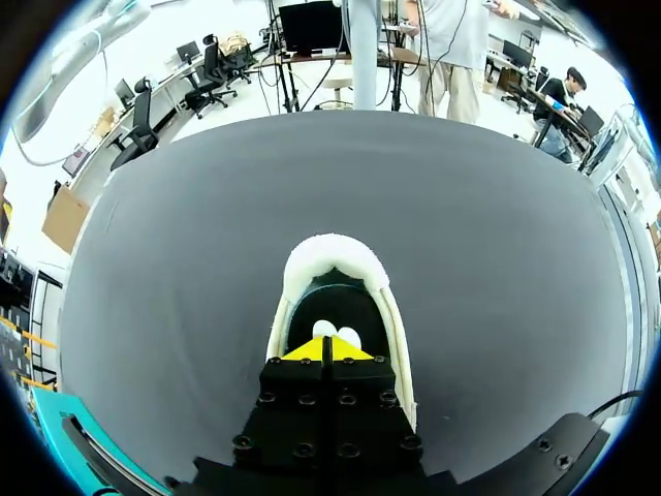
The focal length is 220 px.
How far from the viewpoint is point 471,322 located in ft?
0.57

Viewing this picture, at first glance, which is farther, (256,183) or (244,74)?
(244,74)

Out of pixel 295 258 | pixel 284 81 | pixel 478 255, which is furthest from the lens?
pixel 284 81

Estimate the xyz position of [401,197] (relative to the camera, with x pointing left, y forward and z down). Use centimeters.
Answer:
(-8.7, 24.5, -6.6)

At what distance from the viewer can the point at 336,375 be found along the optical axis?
0.07 m

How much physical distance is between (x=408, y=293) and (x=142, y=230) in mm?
417

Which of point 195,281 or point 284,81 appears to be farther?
point 284,81

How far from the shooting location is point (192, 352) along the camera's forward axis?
0.19 m

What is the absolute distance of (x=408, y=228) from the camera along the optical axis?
22.6cm

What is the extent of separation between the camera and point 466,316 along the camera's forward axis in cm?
17.8

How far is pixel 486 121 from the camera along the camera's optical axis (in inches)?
65.03

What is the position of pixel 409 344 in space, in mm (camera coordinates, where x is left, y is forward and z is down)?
(-73, 176, 83)

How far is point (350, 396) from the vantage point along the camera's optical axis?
6.5cm

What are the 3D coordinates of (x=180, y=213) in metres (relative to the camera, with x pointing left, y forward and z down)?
(0.229, 0.277, -0.062)

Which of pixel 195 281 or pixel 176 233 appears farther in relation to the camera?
pixel 176 233

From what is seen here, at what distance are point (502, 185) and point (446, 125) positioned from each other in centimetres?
16.0

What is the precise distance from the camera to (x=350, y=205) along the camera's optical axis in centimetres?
24.6

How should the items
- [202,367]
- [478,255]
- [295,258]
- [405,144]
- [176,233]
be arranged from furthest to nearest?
[405,144] → [176,233] → [478,255] → [202,367] → [295,258]

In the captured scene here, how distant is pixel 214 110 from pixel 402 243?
313.0 cm

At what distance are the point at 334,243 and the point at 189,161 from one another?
1.329 ft

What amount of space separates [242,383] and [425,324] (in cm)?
18.3

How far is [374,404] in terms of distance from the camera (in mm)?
61

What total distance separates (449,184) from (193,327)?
1.186ft
